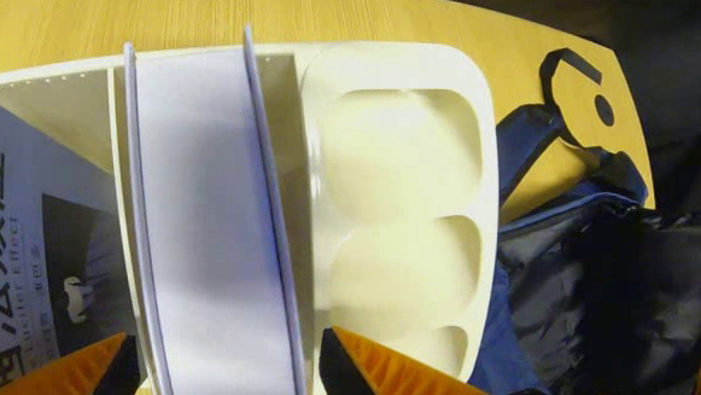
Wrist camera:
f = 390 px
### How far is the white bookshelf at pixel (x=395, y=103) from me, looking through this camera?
18.1 centimeters.

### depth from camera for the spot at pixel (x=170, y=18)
31.8 centimeters.

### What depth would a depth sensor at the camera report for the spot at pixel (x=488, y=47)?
45.1 centimeters.

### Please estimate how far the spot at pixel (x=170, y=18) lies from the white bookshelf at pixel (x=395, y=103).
28.6 centimeters.

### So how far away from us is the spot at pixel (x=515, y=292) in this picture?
35.3 centimeters.

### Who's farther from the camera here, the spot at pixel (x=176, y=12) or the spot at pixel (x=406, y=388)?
The spot at pixel (x=176, y=12).

